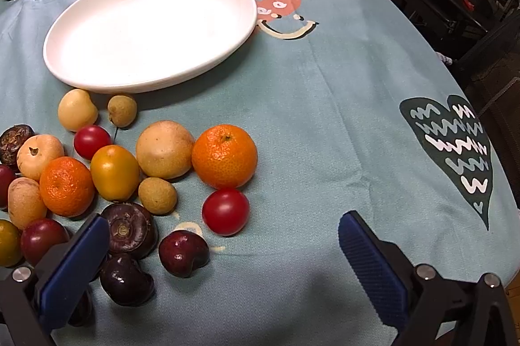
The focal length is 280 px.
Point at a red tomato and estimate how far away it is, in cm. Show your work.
Position in the image: (224, 212)
Edges: (209, 228), (243, 194)
Apparent size = sqrt((243 - 209)^2 + (228 - 194)^2) = 48 px
True size ≈ 3.2 cm
Depth = focal length * true size / apparent size = 280 * 3.2 / 48 = 18.7 cm
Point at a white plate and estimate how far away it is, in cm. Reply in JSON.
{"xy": [150, 30], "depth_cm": 31.0}
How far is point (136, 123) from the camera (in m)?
0.240
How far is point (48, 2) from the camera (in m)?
0.398
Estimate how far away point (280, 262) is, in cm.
16.8
